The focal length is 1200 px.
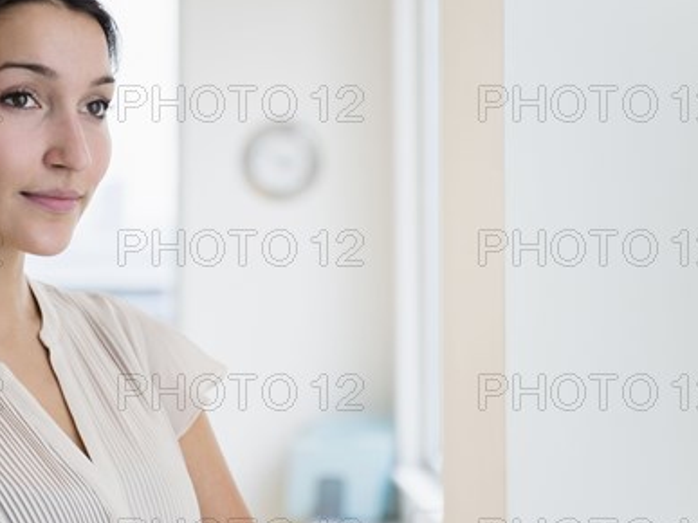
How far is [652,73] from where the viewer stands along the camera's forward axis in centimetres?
141

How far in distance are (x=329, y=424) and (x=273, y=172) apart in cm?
72

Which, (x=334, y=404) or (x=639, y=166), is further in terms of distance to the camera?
(x=334, y=404)

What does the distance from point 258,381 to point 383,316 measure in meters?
0.40

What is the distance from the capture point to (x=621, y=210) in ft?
4.58

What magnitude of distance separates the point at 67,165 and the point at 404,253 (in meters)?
2.33

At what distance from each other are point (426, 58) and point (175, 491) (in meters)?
2.31

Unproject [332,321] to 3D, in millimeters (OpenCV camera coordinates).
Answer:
(-46, 172, 3410)

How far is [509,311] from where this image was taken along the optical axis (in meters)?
1.37

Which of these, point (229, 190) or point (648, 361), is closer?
point (648, 361)

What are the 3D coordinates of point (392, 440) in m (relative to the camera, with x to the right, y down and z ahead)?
(0.12, 0.49, 3.29)

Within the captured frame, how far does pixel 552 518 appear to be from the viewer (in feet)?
4.51

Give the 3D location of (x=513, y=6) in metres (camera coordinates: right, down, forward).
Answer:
(0.18, -0.28, 1.35)

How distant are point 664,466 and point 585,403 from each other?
0.13m

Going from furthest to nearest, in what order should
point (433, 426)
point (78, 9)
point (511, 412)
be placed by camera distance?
point (433, 426)
point (511, 412)
point (78, 9)

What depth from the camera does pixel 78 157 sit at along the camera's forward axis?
1.02m

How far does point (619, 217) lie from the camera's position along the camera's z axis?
4.58ft

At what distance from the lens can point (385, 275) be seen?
3446mm

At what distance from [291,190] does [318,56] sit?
0.38 metres

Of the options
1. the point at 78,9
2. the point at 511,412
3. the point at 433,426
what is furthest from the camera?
the point at 433,426

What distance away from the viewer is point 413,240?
331cm

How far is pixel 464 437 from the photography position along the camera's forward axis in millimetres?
1523

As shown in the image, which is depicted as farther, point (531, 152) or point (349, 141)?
point (349, 141)
